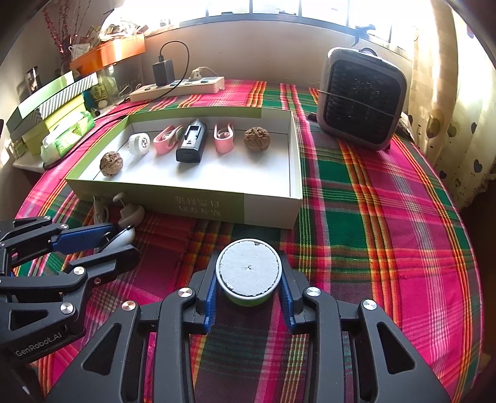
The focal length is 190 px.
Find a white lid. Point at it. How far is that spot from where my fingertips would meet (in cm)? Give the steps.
Where the fingertips would meet: at (248, 260), depth ≈ 12.9 cm
White lid: at (248, 269), depth ≈ 9.3 cm
Ahead = object depth − fingertip depth = 9.3 − 12.9 = -3.6 cm
Right of the fingertips ≈ 0.0 cm
Down from the fingertips ≈ -0.5 cm
Straight-line distance = √(ahead² + right² + down²) = √((-3.6)² + 0.0² + (-0.5)²) = 3.6 cm
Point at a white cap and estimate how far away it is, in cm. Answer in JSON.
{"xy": [139, 143], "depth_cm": 19.1}
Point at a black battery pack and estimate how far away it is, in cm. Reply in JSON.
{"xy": [192, 143], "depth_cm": 18.6}
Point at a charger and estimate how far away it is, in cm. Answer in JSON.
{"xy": [164, 73], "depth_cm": 34.6}
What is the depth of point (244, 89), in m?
0.380
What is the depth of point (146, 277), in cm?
11.8
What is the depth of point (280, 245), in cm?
13.6
